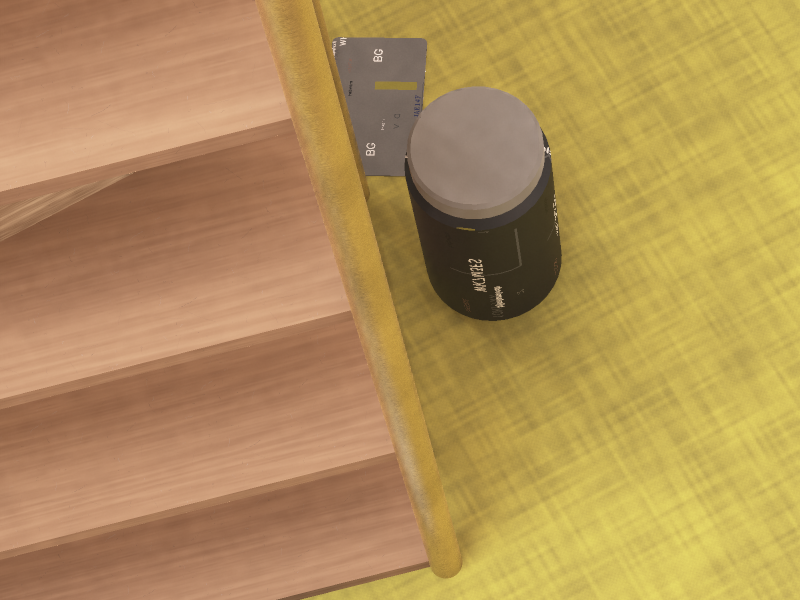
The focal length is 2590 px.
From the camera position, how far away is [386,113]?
1441 mm

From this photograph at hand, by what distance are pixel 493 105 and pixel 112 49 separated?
41.9cm

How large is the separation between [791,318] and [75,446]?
1.323ft

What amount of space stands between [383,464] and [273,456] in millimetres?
179

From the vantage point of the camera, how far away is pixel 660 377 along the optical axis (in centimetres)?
136.5

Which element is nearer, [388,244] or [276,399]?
[276,399]

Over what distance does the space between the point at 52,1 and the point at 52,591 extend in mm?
520

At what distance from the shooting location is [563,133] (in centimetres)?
142.6

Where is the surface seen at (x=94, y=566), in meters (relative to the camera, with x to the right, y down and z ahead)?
(-0.159, 0.139, 1.346)

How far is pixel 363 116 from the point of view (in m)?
1.442

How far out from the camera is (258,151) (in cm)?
105.2

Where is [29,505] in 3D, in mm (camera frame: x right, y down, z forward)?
(-169, 94, 1182)

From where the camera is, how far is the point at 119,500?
1.179 meters

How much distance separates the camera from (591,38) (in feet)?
4.748

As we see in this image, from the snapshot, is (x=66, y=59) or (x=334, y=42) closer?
(x=66, y=59)

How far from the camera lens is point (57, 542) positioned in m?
1.181

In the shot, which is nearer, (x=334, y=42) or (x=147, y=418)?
(x=147, y=418)
